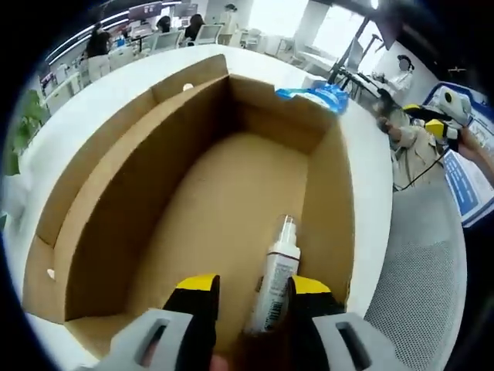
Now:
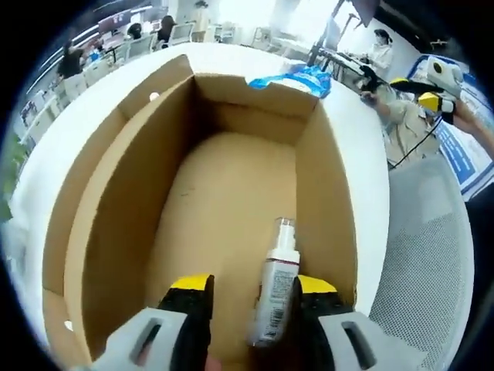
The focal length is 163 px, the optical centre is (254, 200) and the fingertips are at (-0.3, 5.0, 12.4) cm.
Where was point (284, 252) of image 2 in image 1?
[286, 247]
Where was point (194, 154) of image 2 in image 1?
[214, 148]
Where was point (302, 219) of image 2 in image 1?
[309, 220]
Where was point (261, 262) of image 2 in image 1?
[265, 256]
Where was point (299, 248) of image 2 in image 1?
[300, 245]
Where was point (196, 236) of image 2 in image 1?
[204, 225]
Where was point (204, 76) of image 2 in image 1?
[238, 78]
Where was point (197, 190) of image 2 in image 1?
[211, 182]
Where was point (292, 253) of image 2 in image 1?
[293, 249]
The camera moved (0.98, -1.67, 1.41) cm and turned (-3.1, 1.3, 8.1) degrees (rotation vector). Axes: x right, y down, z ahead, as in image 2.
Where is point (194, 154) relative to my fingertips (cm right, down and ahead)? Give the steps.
Same point in image 1: (214, 148)
Lens distortion: small
Without the rotation = (214, 148) rotated by (3.1, -1.3, -8.1) degrees = (202, 144)
Parallax in y = 144 - 154 = -10 px
Pixels from centre = 144 - 200 = -56 px
Depth = (focal length * move down - pixels from centre * move ahead) / parallax = (163 * (-1.67) - (-56) * 1.41) / (-10) = (-272.21 - (-78.96)) / (-10) = -193.25 / (-10) = 19.3 cm
Right of the camera ~ -7.6 cm
Down from the camera ~ -5.8 cm
From the fingertips = (right, down, depth) - fingertips = (-7.6, -5.8, 19.3) - (-0.3, 5.0, 12.4) = (-7.3, -10.8, 6.9) cm
Would the fingertips close on that exact spot? no
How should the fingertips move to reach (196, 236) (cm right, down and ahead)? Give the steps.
Same point in image 1: (204, 225)
Lens distortion: too large to triangulate
Estimated depth ~ 15.1 cm
Right of the camera ~ -5.7 cm
Down from the camera ~ 3.6 cm
From the fingertips = (right, down, depth) - fingertips = (-5.7, 3.6, 15.1) - (-0.3, 5.0, 12.4) = (-5.4, -1.4, 2.7) cm
Would the fingertips close on that exact spot? no
